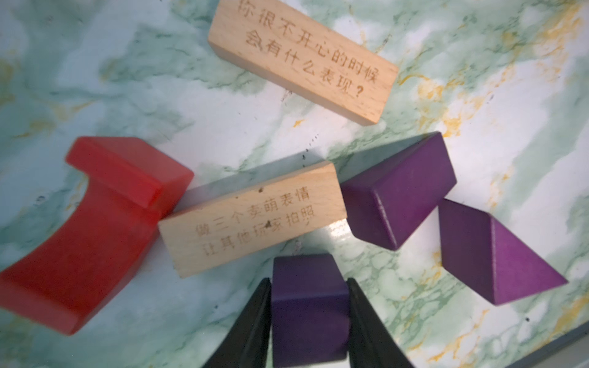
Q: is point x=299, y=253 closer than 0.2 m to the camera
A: Yes.
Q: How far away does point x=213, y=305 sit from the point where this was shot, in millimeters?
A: Point x=213, y=305 sits about 106 mm away.
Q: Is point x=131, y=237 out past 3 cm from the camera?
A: Yes.
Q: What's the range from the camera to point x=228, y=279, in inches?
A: It's roughly 4.1 in from the lens.
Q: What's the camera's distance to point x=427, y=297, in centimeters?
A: 12.1 cm, roughly.
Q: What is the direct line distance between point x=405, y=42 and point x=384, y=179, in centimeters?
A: The distance is about 6.7 cm.
